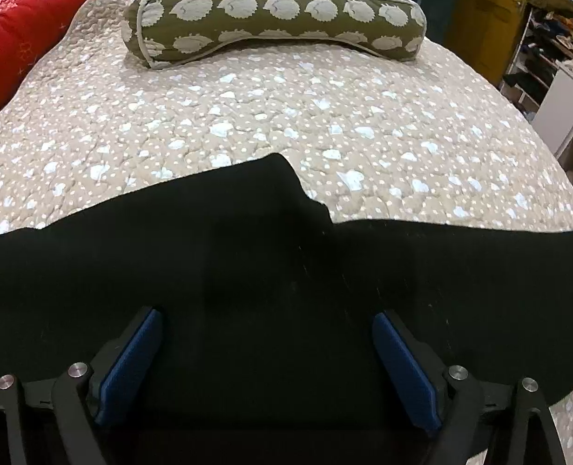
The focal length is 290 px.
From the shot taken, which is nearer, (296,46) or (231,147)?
(231,147)

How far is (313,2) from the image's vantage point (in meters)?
0.26

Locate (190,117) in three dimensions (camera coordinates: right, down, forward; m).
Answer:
(-0.076, -0.093, 0.208)

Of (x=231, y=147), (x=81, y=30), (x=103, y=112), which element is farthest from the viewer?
(x=81, y=30)

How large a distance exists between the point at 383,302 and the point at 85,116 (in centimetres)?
29.2

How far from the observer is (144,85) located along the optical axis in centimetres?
24.7

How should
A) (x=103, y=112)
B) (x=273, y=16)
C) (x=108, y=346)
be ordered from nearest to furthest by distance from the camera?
(x=108, y=346) → (x=103, y=112) → (x=273, y=16)

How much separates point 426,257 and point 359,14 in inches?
12.53

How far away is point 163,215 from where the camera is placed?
12.9 cm

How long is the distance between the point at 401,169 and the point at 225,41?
25.3 cm

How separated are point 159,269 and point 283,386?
2.87 inches

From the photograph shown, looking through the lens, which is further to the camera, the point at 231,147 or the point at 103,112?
the point at 103,112

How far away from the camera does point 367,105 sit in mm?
242

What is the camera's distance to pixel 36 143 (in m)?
0.19

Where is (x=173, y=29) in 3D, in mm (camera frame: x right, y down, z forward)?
(-118, -221, 235)

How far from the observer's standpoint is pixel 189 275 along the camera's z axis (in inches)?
4.66

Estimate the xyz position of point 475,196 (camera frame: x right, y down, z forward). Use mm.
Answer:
(146, -28, 186)

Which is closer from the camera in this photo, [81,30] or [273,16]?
[273,16]

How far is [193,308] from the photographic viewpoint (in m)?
0.11

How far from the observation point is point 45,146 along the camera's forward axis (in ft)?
0.60

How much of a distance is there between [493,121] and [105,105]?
0.44 m

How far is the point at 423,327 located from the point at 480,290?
0.05m

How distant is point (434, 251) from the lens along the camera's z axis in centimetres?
13.9
